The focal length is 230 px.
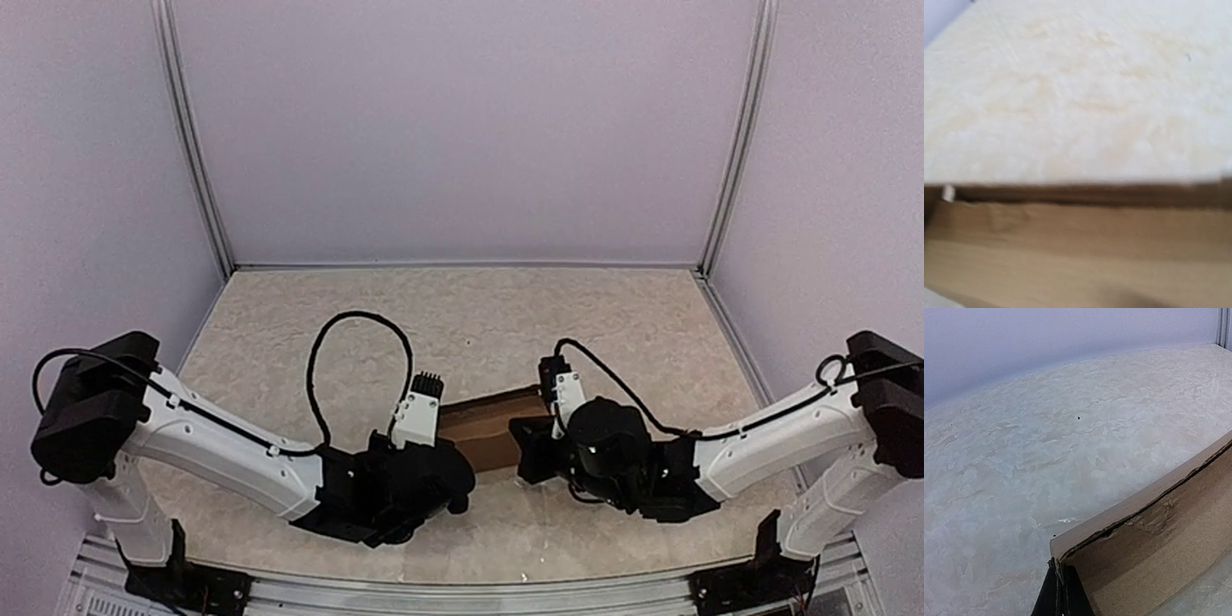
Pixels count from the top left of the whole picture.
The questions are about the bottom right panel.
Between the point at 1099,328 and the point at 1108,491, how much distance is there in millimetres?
464

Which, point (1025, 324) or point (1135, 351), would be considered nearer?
point (1025, 324)

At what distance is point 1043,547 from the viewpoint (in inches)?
8.36

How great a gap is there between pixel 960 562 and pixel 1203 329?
84.3 cm

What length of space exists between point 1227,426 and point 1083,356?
40.8 centimetres

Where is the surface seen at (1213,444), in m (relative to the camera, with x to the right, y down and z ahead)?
(0.190, -0.024, 0.278)

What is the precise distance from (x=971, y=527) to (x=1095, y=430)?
21.4 cm

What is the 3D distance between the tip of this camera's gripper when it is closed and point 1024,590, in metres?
0.118

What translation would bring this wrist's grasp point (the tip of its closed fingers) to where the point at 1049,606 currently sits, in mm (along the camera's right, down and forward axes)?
(-2, -4, -32)

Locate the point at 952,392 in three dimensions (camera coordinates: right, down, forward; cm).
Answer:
(-33.3, -18.7, 52.3)

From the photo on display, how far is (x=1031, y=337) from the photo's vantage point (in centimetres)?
49.2

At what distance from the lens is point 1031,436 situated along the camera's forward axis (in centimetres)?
33.9

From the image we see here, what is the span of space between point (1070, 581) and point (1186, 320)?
745 mm

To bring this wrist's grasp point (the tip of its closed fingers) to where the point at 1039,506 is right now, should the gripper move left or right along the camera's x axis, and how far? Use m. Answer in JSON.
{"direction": "left", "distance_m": 0.036}

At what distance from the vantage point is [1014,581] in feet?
0.619

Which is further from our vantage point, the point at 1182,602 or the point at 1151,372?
the point at 1151,372

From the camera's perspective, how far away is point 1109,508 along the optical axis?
235 mm

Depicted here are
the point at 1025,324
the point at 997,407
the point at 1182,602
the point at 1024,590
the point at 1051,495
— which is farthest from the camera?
the point at 1025,324

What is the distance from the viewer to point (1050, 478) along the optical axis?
27.5 centimetres

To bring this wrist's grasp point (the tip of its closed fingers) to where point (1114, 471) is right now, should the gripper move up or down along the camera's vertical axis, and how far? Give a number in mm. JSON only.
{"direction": "up", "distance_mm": 39}

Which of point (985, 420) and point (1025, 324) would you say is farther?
point (1025, 324)

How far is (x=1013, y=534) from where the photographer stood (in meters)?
0.227

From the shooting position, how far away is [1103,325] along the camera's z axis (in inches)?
20.21

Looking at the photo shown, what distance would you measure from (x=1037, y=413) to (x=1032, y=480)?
0.154m

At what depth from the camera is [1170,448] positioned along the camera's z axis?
283mm

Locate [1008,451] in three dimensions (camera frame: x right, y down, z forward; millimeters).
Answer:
(-101, -16, 322)

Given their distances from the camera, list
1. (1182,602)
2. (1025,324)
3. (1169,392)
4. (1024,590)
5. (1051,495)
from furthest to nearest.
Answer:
1. (1025,324)
2. (1169,392)
3. (1051,495)
4. (1024,590)
5. (1182,602)
